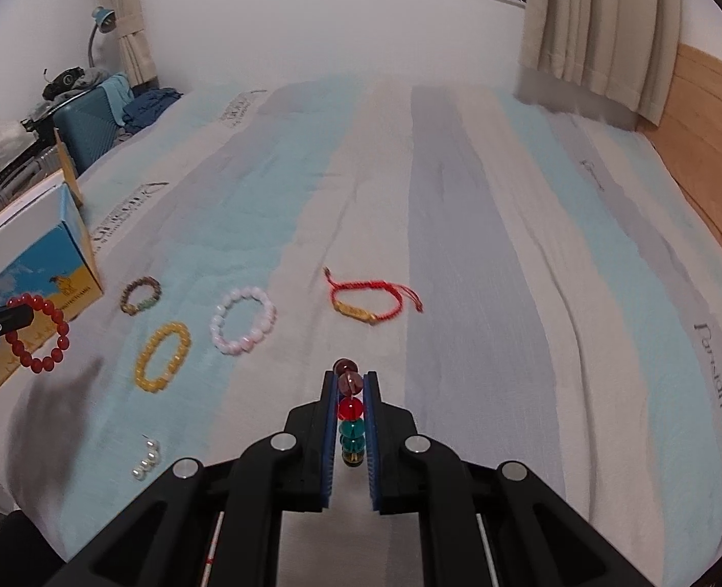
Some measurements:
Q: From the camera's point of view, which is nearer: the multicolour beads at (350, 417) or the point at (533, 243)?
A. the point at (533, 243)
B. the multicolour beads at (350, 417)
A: B. the multicolour beads at (350, 417)
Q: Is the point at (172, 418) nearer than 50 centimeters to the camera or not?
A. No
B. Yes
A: B. Yes
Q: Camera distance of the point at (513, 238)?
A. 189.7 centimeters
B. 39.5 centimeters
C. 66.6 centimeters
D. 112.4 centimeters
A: B. 39.5 centimeters
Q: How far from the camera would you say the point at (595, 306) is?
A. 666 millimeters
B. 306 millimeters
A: B. 306 millimeters
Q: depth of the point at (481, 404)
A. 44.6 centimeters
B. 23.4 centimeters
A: B. 23.4 centimeters
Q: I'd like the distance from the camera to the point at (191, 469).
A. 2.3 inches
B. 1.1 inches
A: A. 2.3 inches
